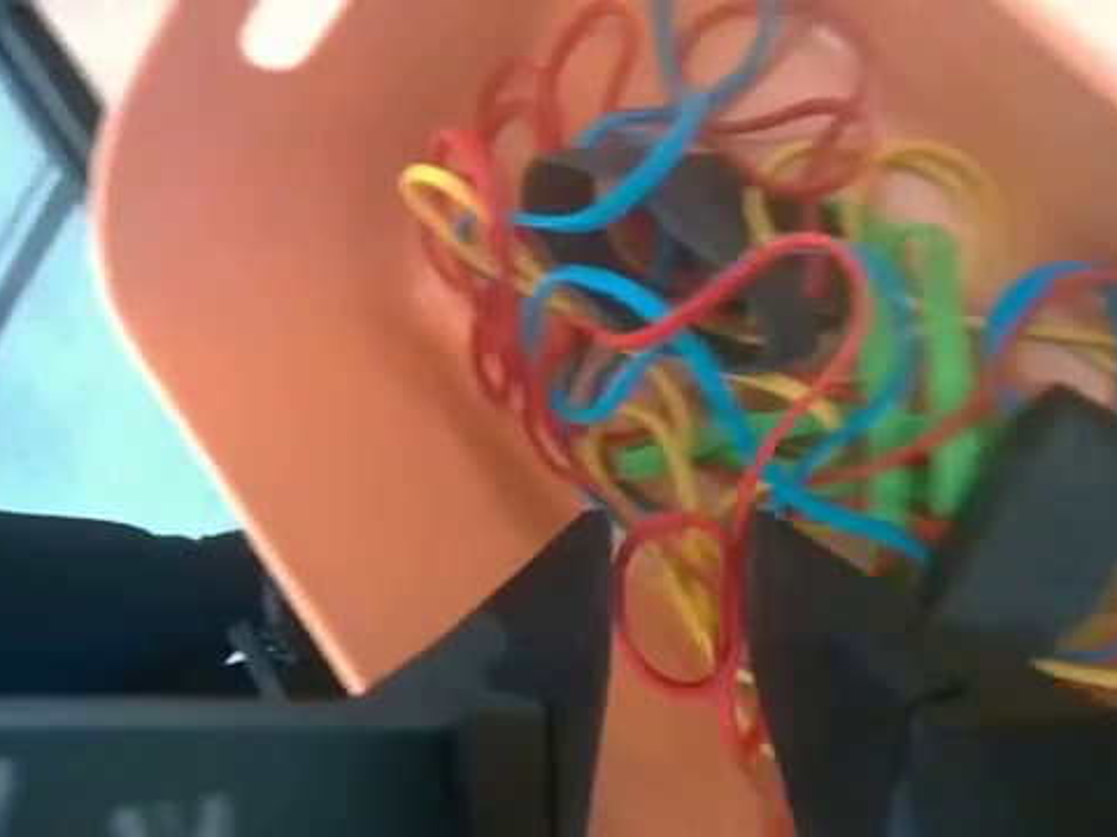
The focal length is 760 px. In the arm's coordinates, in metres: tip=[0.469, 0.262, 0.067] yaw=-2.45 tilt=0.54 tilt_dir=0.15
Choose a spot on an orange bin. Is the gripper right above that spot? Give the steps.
Orange bin: pixel (294, 324)
Spot straight below the gripper: (749, 498)
Error right in the picture ≈ -0.093 m
Error up in the picture ≈ 0.033 m
Picture right, in the arm's axes = (cos(yaw), sin(yaw)) = (cos(-2.45), sin(-2.45)) = (-0.770, -0.638)
Picture up, in the arm's axes = (-sin(yaw), cos(yaw)) = (0.638, -0.770)
Move = error right × picture right + error up × picture up = -0.093 × (-0.770, -0.638) + 0.033 × (0.638, -0.770) = (0.093, 0.034) m
New position = tip + move = (0.469, 0.262) + (0.093, 0.034) = (0.562, 0.296) m
Length of the move = √(0.093² + 0.034²) = 0.099 m
Lined up (within 0.02 m)? 0.099 ≥ 0.02, so no
